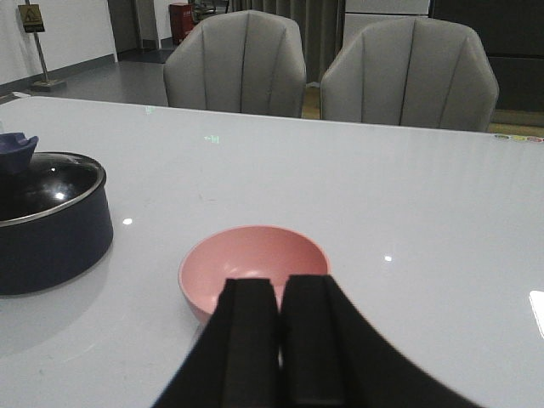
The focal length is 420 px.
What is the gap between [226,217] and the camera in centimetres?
56.2

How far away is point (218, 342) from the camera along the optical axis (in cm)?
8.9

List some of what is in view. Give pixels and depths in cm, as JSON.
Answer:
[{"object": "pink bowl", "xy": [253, 256], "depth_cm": 42.5}]

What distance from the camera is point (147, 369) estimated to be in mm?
351

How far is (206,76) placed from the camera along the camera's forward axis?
4.634 ft

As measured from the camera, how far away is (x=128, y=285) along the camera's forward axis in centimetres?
44.2

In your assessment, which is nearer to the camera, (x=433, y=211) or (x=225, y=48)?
(x=433, y=211)

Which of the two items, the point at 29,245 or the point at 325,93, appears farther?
the point at 325,93

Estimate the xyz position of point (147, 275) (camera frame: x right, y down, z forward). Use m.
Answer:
(-0.133, 0.088, 0.456)

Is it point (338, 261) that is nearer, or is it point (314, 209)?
point (338, 261)

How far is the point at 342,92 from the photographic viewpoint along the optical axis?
1.222m

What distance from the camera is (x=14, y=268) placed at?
40.6 centimetres

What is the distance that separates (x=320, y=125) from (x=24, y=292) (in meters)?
0.629

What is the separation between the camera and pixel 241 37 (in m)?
1.388

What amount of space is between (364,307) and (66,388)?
269 mm

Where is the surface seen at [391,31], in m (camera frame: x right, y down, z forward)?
(0.355, -0.473, 1.227)

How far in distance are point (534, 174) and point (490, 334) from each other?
0.392 m

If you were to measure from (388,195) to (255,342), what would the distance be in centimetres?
55.5
